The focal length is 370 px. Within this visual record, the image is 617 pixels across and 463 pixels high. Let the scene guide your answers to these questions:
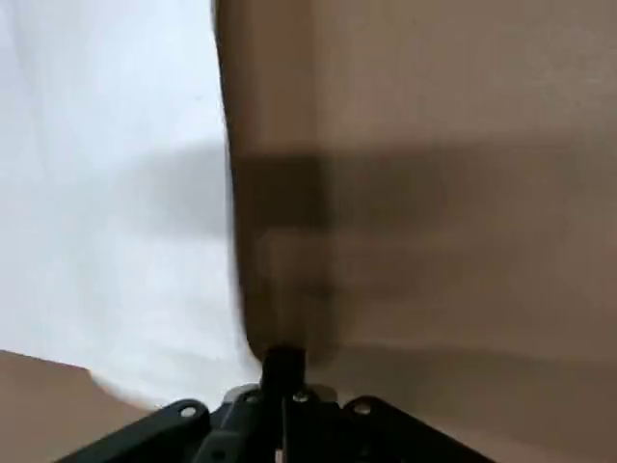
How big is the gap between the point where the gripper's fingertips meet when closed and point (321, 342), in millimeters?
16

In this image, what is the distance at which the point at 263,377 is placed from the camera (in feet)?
0.406

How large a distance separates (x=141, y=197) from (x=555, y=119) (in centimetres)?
16.7

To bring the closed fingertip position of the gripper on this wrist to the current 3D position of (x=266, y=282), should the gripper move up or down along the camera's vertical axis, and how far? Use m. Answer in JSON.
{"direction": "up", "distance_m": 0.033}

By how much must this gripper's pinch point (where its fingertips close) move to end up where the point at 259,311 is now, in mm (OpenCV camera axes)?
(-14, -20, 11)

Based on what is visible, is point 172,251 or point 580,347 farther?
point 172,251

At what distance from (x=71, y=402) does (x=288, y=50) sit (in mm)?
266

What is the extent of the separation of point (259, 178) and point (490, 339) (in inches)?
4.15

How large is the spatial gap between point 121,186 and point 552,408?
0.202 meters

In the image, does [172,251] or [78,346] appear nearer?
[172,251]

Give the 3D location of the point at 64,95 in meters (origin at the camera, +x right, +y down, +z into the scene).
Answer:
(-0.119, -0.067, 0.180)

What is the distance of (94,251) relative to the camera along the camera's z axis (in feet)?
0.654

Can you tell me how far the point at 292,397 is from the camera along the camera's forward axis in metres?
0.110

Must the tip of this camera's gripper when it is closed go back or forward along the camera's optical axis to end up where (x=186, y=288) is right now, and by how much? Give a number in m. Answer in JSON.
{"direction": "forward", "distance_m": 0.024}

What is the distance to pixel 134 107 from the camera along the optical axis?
165mm

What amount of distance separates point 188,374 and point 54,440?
16.9 cm

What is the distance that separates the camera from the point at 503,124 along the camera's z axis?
4.55 inches

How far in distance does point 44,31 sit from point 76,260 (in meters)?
0.115

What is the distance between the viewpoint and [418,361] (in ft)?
0.472

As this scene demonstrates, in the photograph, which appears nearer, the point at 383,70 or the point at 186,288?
the point at 383,70

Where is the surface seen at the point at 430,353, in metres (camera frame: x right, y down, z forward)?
(0.046, 0.046, 0.142)

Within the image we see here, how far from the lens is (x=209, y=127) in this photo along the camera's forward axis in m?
0.153

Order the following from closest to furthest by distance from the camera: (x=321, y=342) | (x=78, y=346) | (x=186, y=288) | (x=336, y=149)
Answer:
1. (x=336, y=149)
2. (x=321, y=342)
3. (x=186, y=288)
4. (x=78, y=346)

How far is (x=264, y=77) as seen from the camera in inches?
5.50

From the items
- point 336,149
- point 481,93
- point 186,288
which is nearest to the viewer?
point 481,93

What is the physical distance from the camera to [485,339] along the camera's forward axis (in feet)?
0.439

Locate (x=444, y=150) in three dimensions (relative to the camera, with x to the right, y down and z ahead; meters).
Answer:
(0.045, -0.027, 0.123)
